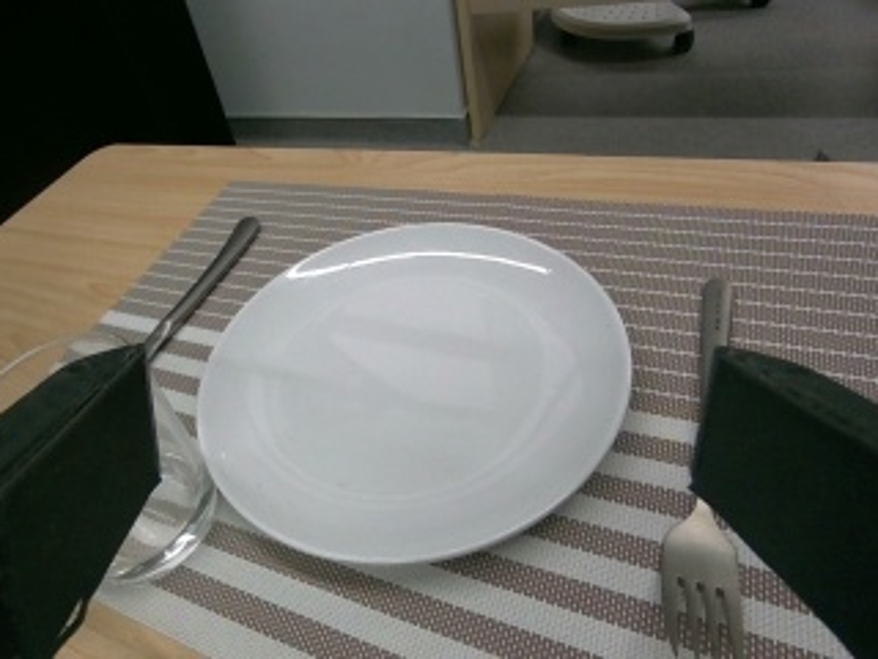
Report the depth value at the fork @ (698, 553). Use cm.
20.8 centimeters.
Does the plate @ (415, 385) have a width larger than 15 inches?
No.
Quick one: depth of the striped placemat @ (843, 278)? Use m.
0.279 meters.
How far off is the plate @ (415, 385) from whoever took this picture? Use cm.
28.4 centimeters.
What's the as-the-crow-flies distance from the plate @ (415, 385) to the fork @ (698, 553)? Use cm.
13.2 centimeters.
